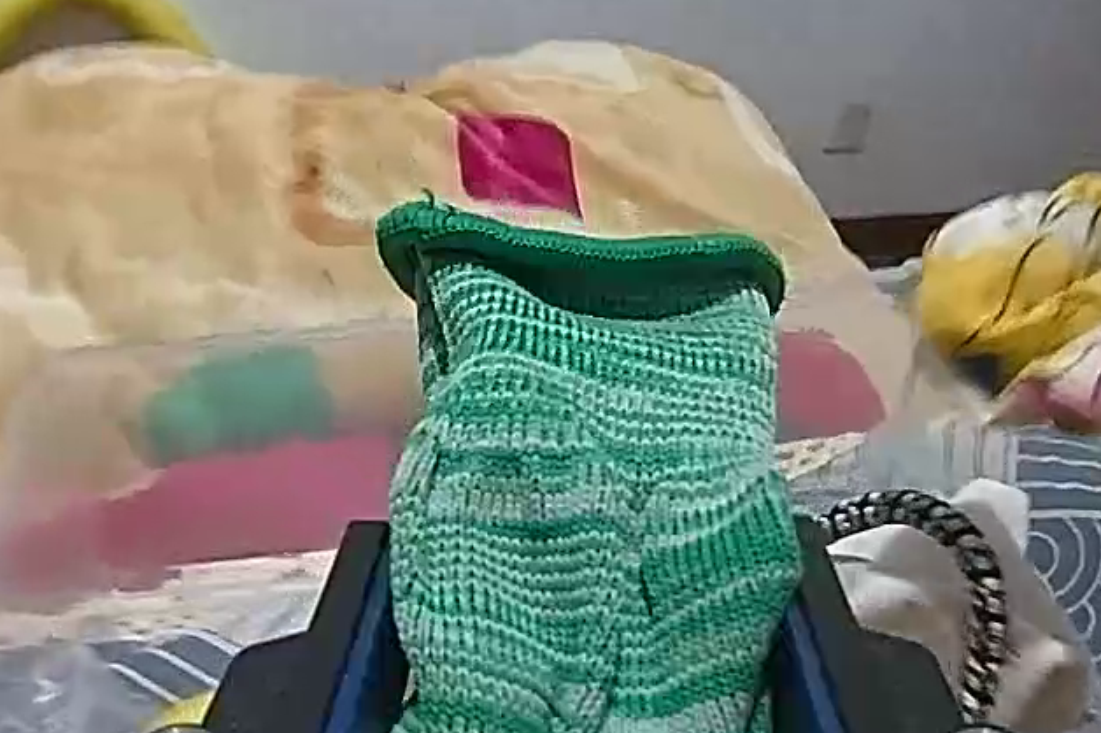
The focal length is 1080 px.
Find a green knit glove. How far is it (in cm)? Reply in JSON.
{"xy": [589, 511], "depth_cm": 10.9}
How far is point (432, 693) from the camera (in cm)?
9.6
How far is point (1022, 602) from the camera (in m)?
0.178
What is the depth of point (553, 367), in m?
0.122
